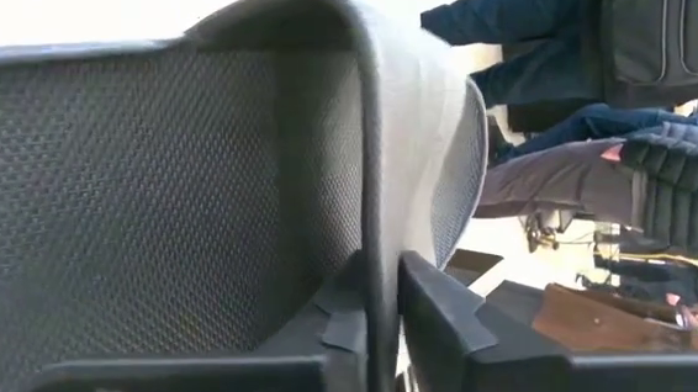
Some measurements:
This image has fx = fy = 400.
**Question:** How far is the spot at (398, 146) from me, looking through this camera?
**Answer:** about 4.0 in

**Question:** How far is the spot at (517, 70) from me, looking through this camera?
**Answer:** about 46.3 in

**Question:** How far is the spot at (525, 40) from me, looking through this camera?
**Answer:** about 42.4 in

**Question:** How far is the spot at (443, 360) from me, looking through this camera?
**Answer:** about 2.9 in

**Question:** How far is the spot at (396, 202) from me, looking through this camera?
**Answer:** about 4.1 in

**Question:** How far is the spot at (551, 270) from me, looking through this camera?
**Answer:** about 120.5 in

